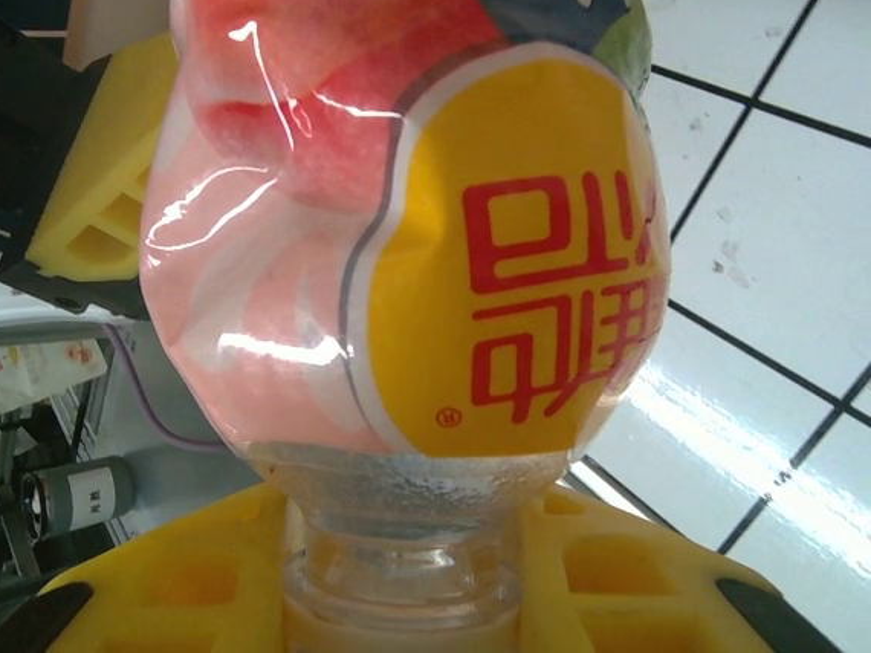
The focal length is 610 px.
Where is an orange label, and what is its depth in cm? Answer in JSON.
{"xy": [509, 279], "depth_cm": 6.3}
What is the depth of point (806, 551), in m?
0.27
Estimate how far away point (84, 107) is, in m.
0.15
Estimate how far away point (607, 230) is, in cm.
6.6
